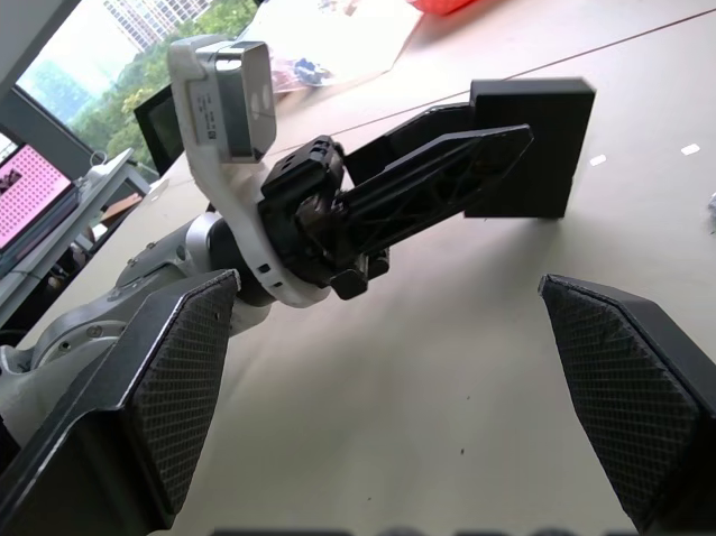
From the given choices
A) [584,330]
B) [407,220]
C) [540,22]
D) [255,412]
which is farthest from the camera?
[540,22]

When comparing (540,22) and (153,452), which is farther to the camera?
(540,22)

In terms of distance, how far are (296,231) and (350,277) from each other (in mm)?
30

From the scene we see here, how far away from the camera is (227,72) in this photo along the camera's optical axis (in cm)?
15.2

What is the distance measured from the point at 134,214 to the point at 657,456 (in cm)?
75.4

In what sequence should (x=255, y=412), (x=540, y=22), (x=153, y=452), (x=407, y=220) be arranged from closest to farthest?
(x=153, y=452) < (x=407, y=220) < (x=255, y=412) < (x=540, y=22)

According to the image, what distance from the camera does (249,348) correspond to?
282mm

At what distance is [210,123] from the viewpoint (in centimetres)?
16.0

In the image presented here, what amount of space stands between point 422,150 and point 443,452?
0.115m

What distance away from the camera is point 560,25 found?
342 mm

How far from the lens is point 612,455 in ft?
0.247

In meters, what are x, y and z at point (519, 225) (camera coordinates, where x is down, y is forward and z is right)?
(-0.021, 0.226, 0.082)

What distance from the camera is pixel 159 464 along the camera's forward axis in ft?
0.208

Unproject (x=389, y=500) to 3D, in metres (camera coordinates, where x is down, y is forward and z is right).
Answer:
(0.091, 0.171, 0.012)

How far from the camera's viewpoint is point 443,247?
0.242m

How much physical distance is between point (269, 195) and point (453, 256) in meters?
0.106

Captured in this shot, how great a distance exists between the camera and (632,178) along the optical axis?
20.9cm

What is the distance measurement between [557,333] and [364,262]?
4.11 inches

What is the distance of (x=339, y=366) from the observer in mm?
230

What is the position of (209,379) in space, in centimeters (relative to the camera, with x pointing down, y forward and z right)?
(2.1, 8.1, -2.7)

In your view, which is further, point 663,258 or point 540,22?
point 540,22

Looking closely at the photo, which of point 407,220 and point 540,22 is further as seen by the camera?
point 540,22

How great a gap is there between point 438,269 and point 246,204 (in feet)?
0.357
